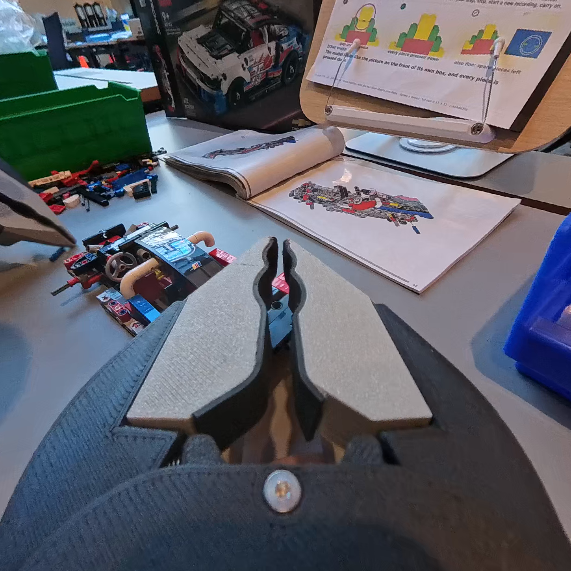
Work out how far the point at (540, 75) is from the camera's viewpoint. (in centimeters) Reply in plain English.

The point at (540, 75) lies at roughly 30.8cm from the camera.

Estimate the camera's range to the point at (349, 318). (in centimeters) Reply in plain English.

The point at (349, 318) has a depth from the camera of 9.1cm.

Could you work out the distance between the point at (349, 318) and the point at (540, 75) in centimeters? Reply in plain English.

Straight-line distance, the point at (349, 318) to the point at (540, 75): 38.6cm.

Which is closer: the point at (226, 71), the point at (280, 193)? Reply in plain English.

Between the point at (280, 193) and the point at (226, 71), the nearer to the camera turns out to be the point at (280, 193).

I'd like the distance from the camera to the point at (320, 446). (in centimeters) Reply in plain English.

From the look of it, the point at (320, 446) is 18.0cm from the camera.

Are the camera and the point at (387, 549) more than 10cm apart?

no

